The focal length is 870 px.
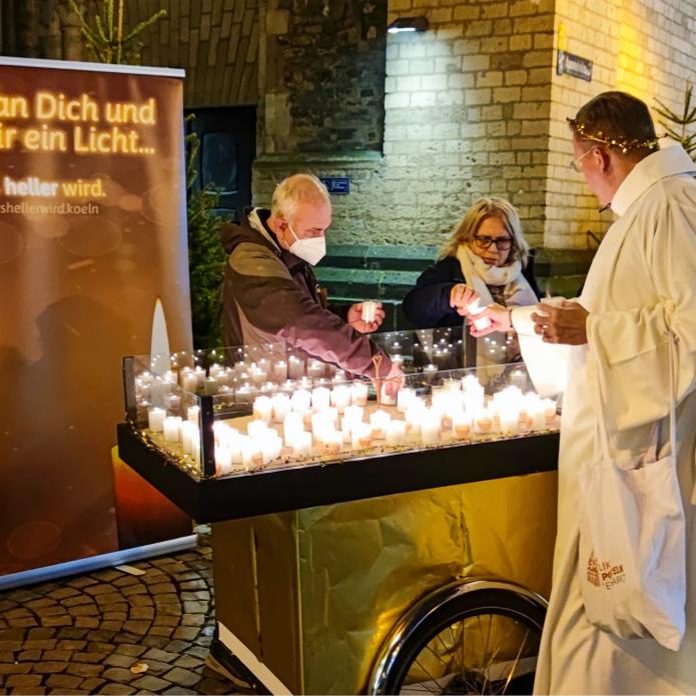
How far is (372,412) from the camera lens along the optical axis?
285 cm

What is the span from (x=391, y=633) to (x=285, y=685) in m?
0.37

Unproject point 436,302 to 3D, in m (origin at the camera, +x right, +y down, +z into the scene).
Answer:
(0.45, -0.23, 4.43)

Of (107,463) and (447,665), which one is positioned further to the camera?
(107,463)

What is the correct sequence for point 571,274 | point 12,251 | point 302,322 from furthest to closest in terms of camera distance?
point 571,274, point 12,251, point 302,322

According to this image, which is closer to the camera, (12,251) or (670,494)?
(670,494)

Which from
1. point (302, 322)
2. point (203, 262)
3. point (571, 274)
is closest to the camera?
point (302, 322)

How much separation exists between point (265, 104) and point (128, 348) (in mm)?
6267

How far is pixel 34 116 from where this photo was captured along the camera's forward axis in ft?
13.2

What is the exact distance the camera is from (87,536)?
15.0 feet

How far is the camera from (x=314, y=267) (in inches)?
368

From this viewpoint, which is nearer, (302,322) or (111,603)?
(302,322)

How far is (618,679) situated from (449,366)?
1391 mm

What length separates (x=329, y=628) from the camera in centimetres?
260

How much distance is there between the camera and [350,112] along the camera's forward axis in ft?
31.4

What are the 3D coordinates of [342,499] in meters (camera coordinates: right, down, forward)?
(-0.01, 0.44, 2.52)

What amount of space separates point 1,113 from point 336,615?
9.02 feet

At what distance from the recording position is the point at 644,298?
96.8 inches

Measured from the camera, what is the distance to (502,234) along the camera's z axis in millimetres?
4398

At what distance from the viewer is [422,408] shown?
9.08ft

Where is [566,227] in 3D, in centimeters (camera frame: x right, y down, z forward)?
(222, -122, 885)

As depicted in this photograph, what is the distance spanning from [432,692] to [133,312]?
253cm

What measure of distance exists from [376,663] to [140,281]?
2.54 meters
